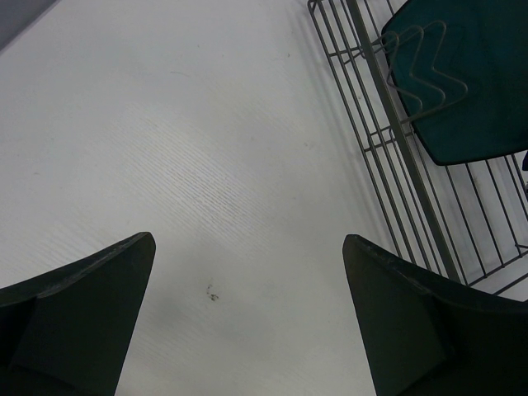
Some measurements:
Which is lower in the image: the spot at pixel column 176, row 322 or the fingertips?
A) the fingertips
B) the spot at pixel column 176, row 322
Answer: B
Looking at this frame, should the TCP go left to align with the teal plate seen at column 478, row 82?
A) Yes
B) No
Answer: B
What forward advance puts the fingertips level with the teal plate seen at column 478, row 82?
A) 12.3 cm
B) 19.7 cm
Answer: B
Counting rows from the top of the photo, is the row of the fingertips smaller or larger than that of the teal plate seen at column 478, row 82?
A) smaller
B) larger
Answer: B
